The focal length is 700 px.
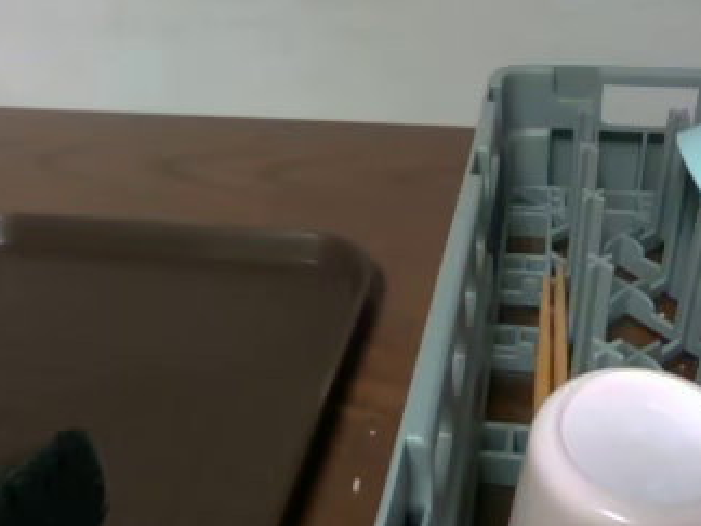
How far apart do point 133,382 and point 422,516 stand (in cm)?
22.3

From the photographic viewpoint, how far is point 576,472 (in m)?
0.168

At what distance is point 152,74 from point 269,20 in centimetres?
13.3

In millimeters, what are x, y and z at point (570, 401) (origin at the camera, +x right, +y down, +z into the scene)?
(59, 37, 185)

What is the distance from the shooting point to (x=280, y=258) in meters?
0.454

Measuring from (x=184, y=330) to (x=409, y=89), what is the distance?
0.316 metres

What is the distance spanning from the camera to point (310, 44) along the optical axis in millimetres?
614

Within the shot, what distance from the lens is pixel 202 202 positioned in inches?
21.00

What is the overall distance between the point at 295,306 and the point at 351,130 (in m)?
0.258

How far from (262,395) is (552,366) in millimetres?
141

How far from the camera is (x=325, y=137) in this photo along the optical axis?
61.4 cm

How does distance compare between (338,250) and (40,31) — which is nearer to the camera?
(338,250)

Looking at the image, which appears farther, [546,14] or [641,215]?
[546,14]

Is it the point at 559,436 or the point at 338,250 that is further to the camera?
the point at 338,250

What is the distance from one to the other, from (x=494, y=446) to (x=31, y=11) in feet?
1.978

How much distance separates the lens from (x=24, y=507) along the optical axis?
85mm

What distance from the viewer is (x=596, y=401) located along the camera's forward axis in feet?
0.602

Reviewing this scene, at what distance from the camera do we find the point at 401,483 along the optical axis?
0.183m

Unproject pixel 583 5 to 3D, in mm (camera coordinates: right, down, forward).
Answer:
(186, -206, 533)

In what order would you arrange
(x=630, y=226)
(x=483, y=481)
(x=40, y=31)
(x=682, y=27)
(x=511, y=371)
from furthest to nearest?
(x=40, y=31) > (x=682, y=27) > (x=630, y=226) > (x=511, y=371) > (x=483, y=481)

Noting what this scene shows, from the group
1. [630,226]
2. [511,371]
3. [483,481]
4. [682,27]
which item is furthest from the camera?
[682,27]

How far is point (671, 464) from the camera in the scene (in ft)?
0.538

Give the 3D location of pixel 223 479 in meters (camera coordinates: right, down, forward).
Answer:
(-0.053, 0.092, 0.313)
